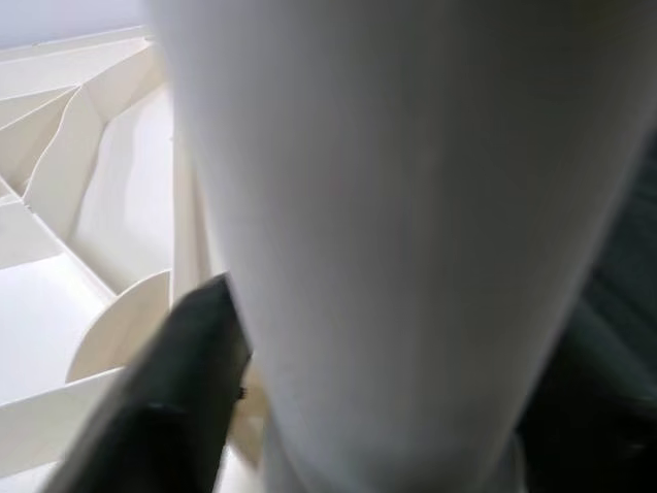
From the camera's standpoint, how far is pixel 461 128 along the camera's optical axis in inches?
1.70

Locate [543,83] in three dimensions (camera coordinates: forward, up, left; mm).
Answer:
(47, 19, -24)

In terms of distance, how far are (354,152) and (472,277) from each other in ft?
0.066

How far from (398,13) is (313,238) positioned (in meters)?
0.026

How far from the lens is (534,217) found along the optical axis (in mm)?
54

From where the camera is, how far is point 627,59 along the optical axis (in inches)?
2.39

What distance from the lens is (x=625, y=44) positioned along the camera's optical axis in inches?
2.25

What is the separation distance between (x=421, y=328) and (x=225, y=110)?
4.3 centimetres

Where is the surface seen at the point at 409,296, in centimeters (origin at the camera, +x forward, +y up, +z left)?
(4.8, -0.6, -0.9)

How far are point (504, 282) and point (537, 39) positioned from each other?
2.7 centimetres

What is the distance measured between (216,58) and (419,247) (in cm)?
4.4

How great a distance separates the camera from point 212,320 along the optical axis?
6.7 cm

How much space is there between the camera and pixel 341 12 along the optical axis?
0.042m

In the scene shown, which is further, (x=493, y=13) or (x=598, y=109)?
(x=598, y=109)

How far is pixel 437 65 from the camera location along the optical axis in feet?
0.134

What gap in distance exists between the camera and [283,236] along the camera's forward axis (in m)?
0.055

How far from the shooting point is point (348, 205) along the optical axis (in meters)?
0.047

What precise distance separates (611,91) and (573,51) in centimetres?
1.9

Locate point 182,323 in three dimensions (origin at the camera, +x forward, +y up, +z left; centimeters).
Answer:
(6.6, -1.2, 2.3)
